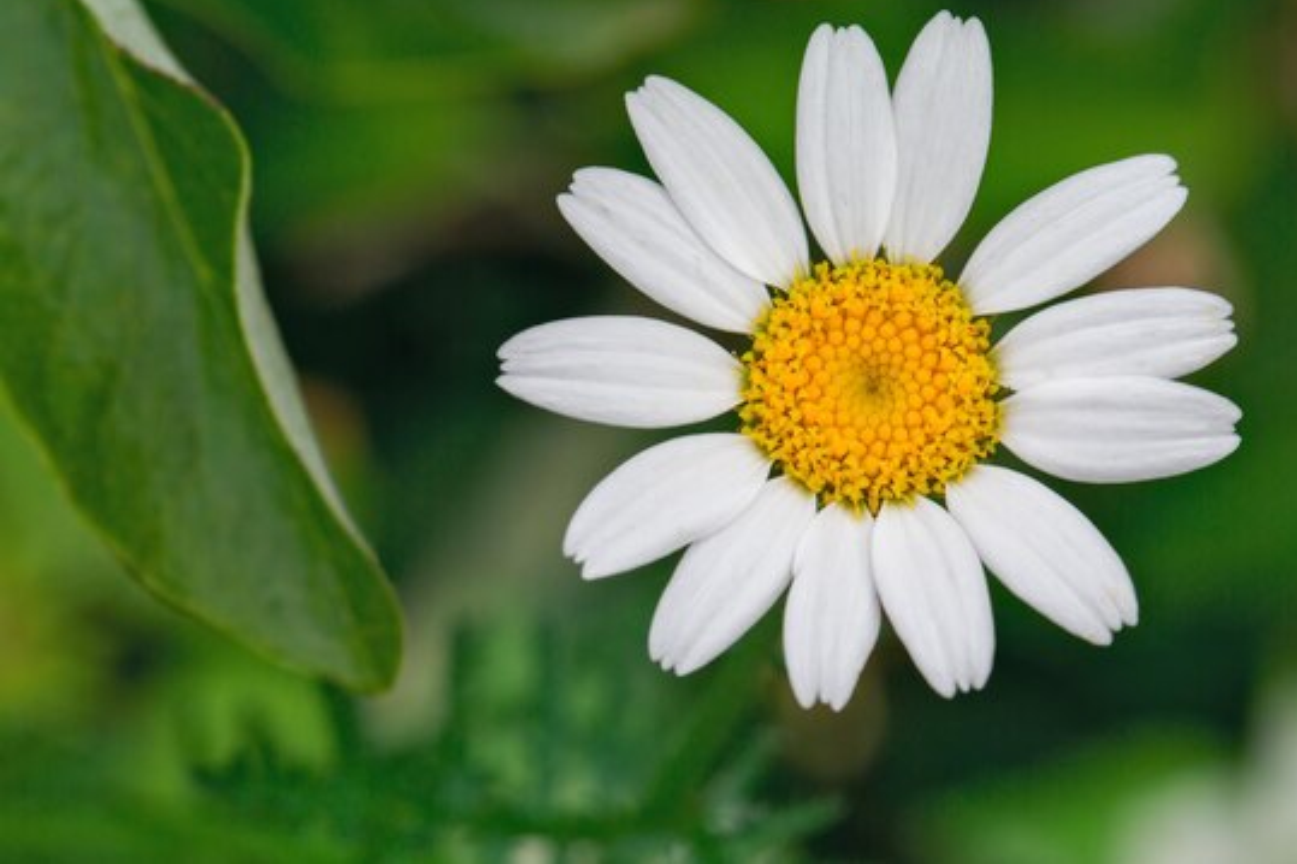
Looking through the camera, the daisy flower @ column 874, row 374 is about 13.0 centimeters away.
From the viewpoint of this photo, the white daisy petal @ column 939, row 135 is 12.9 centimeters away.
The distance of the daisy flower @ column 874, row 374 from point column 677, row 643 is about 1.4 centimeters.
